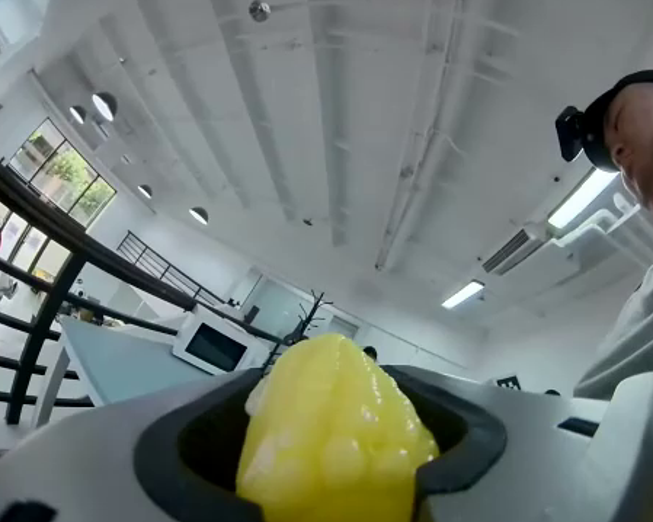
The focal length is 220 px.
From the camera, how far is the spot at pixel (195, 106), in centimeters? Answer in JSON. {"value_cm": 333.9}
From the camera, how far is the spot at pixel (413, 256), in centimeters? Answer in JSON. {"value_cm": 410.5}
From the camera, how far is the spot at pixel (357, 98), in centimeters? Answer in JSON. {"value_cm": 225.4}
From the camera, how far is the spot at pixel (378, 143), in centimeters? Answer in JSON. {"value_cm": 264.6}
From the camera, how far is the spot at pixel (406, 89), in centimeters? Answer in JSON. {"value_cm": 189.2}
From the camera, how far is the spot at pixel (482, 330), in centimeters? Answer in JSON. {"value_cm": 423.4}
